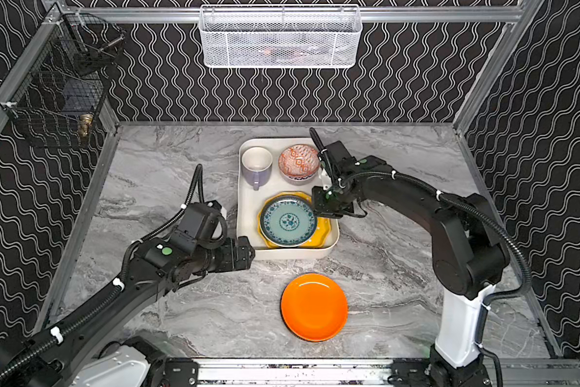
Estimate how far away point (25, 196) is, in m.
0.819
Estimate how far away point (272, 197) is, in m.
1.026
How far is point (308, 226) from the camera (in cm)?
96.1
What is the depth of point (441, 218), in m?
0.524
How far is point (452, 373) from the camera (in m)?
0.654
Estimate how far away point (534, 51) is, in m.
0.929
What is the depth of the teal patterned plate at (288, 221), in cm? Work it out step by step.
Opposite edges: (288, 195), (288, 247)
Actual size ≈ 14.4 cm
Size in the image = 247 − 195 = 52 px
Focal length ≈ 370 px
Depth = focal length × actual size ÷ size in the image = 370 × 14.4 ÷ 52 = 102.5 cm
